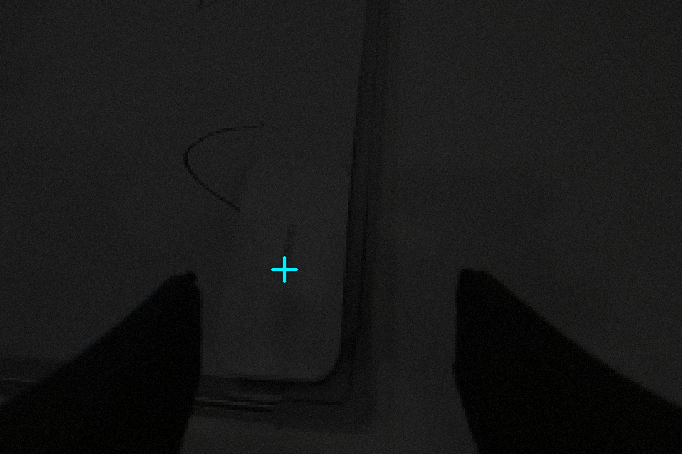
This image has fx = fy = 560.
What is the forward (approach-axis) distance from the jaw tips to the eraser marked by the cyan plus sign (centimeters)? 15.1
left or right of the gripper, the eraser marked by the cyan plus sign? left
